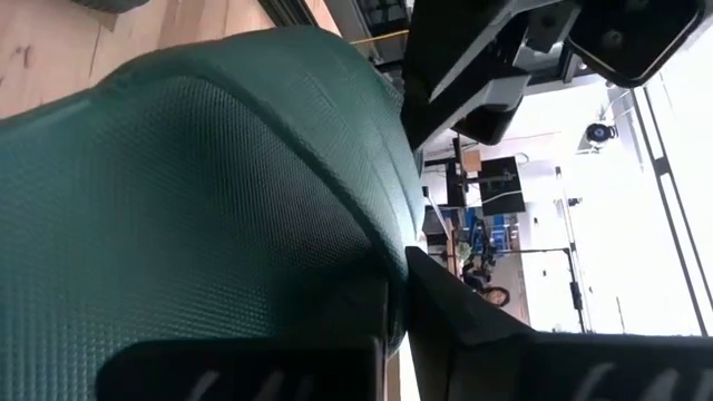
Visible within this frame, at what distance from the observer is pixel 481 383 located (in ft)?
0.160

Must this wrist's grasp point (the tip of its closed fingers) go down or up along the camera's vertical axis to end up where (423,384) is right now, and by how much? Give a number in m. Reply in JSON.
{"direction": "down", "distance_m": 0.020}

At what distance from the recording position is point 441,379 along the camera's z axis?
65 millimetres

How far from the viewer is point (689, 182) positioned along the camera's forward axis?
95.40 inches

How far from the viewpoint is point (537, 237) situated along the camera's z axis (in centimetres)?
404.5

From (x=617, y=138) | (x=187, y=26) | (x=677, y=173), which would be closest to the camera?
(x=187, y=26)

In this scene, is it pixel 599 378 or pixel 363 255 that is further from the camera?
pixel 363 255

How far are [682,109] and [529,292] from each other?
2.120 meters

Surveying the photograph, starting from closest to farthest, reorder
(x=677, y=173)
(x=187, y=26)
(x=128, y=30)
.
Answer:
(x=128, y=30) → (x=187, y=26) → (x=677, y=173)

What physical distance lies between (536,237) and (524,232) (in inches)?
5.54

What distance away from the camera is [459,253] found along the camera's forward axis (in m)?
3.301

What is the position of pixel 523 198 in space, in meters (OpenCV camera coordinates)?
(1.382, -0.020, 3.119)

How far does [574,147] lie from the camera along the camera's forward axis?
4048 millimetres

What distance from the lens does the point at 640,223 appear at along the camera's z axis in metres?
3.142

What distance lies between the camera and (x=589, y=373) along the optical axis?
1.42 inches

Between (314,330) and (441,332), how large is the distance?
0.90 inches

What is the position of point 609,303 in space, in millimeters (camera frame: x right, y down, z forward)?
(2388, 994, 3463)

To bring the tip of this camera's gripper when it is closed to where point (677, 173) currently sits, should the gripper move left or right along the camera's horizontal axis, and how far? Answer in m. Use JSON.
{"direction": "right", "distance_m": 2.162}

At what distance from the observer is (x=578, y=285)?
3622 millimetres

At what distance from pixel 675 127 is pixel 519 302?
2130 millimetres

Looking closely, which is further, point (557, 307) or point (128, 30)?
point (557, 307)

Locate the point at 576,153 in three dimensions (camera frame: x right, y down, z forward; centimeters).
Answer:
(240.9, -54.4, 405.4)

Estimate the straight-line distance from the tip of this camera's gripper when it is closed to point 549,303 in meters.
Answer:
4.217

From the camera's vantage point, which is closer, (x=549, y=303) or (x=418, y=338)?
(x=418, y=338)

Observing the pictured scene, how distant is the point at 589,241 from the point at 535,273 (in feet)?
2.158

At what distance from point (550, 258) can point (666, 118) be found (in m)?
1.752

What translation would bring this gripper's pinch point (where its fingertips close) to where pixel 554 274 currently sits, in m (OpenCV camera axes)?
(1.996, 0.756, 3.668)
